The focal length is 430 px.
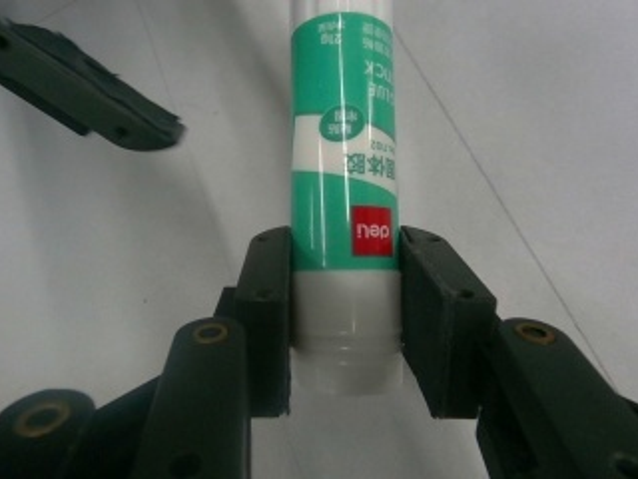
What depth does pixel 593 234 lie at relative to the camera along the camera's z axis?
0.130 meters

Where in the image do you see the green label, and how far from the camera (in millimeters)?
(341, 126), 76 millimeters

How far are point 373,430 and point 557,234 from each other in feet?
0.263

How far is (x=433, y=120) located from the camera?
15.1 cm

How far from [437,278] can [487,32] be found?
124 mm

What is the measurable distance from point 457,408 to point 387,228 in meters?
0.032

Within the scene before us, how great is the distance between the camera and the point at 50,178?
182 mm

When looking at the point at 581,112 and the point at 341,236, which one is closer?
the point at 341,236

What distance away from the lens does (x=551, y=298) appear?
12.7 cm

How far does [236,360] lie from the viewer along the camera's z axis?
0.199 ft

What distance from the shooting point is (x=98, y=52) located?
19.5 centimetres

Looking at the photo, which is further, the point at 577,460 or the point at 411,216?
the point at 411,216

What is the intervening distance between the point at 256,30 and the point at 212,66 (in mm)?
24

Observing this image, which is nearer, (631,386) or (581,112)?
(631,386)

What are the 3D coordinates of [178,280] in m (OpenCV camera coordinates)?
(-0.051, 0.015, 0.157)

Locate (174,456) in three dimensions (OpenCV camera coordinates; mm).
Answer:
(-16, 23, 46)

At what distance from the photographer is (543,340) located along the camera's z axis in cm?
6.6

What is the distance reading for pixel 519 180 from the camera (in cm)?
13.9
